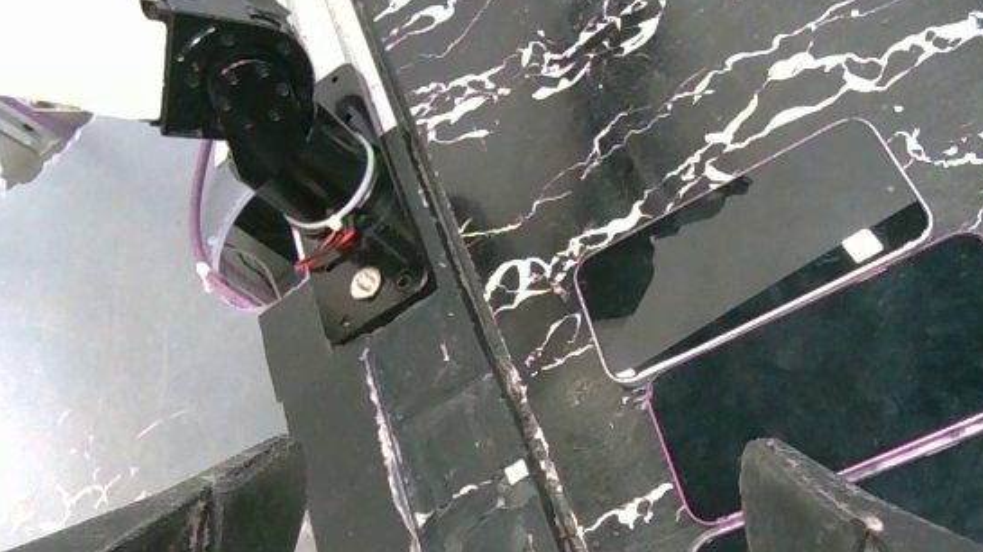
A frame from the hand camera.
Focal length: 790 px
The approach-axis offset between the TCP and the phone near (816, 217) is 173 mm.
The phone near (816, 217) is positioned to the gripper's right.
